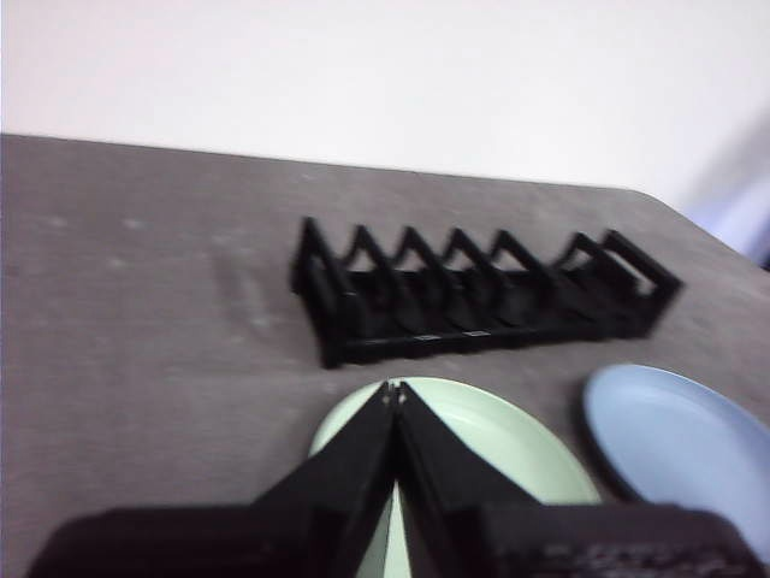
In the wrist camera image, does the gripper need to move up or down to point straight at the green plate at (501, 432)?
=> Go down.
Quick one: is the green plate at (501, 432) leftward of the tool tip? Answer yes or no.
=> No
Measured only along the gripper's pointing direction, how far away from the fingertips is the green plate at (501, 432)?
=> Looks like 244 mm.
